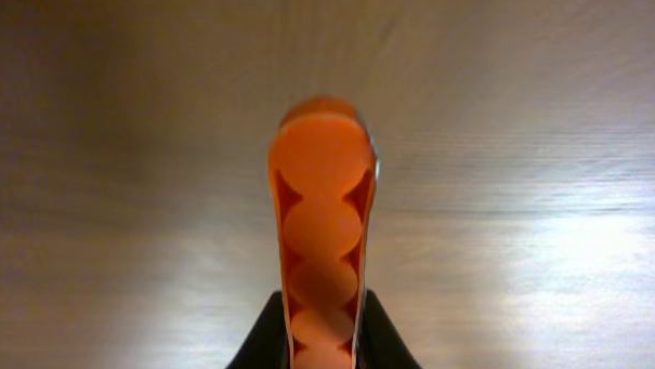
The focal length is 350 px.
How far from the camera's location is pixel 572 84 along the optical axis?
15.7 centimetres

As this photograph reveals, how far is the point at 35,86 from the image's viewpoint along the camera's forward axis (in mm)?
157

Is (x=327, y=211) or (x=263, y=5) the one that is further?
(x=263, y=5)

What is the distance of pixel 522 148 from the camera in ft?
0.560

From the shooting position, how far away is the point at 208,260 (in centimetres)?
20.1

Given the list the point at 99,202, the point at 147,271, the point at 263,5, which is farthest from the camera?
the point at 147,271

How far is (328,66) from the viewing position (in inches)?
6.06

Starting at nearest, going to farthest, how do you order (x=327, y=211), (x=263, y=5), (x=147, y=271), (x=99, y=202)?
(x=327, y=211) → (x=263, y=5) → (x=99, y=202) → (x=147, y=271)

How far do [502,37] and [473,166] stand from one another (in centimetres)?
6.0

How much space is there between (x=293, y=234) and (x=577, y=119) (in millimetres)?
164

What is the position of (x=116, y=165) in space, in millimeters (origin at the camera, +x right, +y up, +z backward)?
(-106, 10, -175)

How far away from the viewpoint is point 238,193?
0.182 meters

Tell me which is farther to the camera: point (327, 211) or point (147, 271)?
point (147, 271)

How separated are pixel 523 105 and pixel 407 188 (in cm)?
6.6

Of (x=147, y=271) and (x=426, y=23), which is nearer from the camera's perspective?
(x=426, y=23)

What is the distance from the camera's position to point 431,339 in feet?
0.753

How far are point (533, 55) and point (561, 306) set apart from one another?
158 mm

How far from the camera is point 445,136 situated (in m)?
0.168

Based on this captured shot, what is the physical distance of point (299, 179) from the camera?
6.0 cm

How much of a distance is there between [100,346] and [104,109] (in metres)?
0.168

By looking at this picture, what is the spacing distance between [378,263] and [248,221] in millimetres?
77

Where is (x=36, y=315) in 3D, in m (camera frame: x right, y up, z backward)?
(-0.185, -0.083, -0.221)

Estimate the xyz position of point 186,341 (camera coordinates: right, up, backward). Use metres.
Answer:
(-0.093, -0.104, -0.231)
